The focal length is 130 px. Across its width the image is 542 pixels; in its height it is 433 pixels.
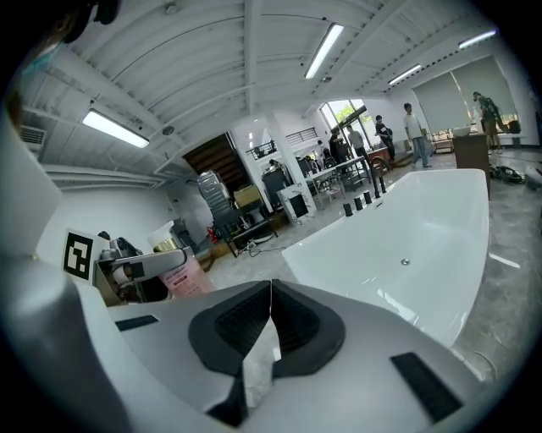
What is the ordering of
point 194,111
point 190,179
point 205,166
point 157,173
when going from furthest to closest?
1. point 190,179
2. point 205,166
3. point 157,173
4. point 194,111

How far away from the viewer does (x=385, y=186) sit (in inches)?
87.58

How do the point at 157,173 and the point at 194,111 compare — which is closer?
the point at 194,111

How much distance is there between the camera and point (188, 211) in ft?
13.525

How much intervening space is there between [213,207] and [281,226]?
165.1 cm

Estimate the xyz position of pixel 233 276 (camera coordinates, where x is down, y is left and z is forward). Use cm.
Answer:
(88.9, 59.5, 181.4)

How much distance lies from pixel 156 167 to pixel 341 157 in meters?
4.995

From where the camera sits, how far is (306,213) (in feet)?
8.283

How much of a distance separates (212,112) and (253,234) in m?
2.756

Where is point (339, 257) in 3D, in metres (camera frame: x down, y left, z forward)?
(0.221, -0.371, 0.650)

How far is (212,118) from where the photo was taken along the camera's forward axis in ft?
7.288

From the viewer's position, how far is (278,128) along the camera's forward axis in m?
2.544

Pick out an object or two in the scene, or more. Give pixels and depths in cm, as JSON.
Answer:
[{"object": "bottle", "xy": [185, 276], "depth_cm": 15.6}, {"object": "bathtub", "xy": [356, 246], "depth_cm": 66.1}]

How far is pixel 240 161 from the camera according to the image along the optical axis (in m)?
3.535

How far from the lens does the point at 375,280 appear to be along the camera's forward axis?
1.916 ft

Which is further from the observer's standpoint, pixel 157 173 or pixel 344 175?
pixel 344 175

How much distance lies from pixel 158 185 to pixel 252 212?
2.857 m

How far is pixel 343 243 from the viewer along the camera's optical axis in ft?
2.194
